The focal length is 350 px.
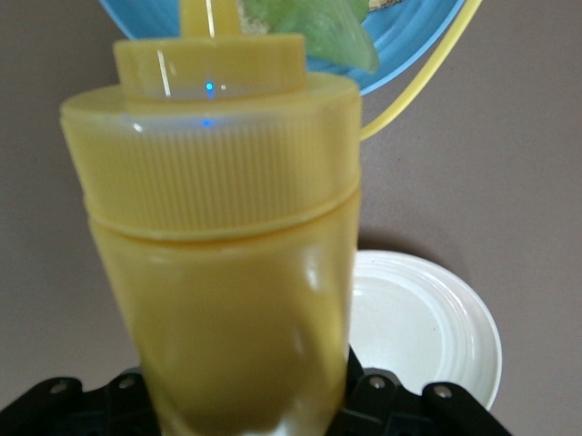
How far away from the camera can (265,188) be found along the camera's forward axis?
2.79 inches

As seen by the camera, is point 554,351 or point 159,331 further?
point 554,351

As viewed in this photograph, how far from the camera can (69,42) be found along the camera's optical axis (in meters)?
0.19

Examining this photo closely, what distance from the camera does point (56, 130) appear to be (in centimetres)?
20.5

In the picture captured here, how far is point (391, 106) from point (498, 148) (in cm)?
7.9

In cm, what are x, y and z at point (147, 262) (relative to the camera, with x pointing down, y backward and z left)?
(0.8, -6.8, 2.8)

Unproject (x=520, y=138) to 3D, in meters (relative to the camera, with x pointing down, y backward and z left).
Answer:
(-0.052, -0.222, -0.145)

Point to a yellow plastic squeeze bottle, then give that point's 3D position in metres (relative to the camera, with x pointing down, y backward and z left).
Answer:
(228,246), at (0.005, -0.069, 0.013)

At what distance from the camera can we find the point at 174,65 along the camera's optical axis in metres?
0.07

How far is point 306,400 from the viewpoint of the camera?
9.1 centimetres

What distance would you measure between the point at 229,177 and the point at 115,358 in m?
0.25

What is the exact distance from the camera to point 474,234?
239 mm

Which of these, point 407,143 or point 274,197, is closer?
point 274,197

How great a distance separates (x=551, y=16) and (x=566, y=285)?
0.599 feet

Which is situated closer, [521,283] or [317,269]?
[317,269]

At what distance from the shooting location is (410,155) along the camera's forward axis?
0.724ft

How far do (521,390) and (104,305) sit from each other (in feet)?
1.08

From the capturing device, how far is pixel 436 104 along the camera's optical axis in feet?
0.70
